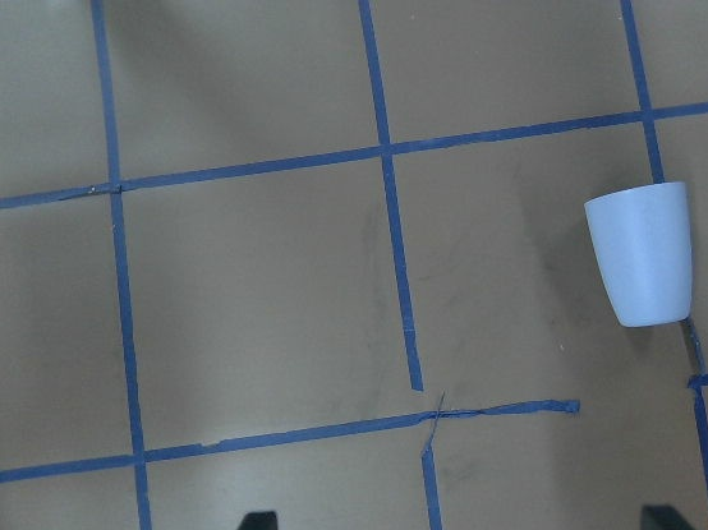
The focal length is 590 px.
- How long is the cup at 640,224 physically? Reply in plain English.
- Best guess, 10.7 centimetres.
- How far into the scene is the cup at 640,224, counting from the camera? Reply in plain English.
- Approximately 45.3 centimetres.
